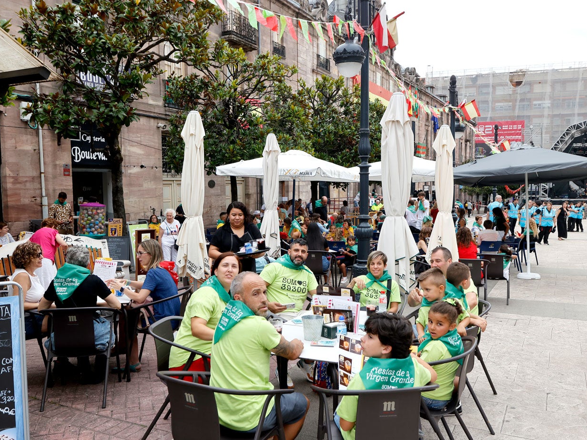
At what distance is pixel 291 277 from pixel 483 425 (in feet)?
7.43

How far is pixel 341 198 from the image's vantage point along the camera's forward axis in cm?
3425

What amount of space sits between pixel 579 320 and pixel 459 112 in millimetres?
10900

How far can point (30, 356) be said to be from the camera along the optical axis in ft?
18.5

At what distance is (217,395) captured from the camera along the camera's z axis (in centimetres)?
289

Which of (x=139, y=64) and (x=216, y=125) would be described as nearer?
(x=139, y=64)

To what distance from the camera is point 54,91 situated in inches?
542

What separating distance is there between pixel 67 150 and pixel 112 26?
4.99 meters

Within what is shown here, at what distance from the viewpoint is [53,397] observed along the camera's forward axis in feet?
14.8

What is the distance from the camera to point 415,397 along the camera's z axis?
2599 mm

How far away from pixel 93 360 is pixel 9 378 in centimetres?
241

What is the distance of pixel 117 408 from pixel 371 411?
2.76m

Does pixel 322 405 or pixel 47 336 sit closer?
pixel 322 405

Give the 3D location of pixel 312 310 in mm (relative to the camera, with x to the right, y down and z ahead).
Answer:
(167, 815, 4118)

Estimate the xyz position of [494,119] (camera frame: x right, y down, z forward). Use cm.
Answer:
(2528, -1273, 5720)

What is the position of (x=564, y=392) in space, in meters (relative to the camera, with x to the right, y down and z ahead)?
(2.69, 1.71, 4.48)

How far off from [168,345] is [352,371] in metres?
1.72

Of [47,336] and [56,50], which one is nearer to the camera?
[47,336]

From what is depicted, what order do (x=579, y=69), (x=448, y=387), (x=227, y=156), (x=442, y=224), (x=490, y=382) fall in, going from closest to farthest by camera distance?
(x=448, y=387) → (x=490, y=382) → (x=442, y=224) → (x=227, y=156) → (x=579, y=69)

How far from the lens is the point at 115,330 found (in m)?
4.75

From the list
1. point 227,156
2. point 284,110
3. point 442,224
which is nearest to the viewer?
point 442,224

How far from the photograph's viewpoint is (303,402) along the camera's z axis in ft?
10.4

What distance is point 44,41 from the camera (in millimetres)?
10381
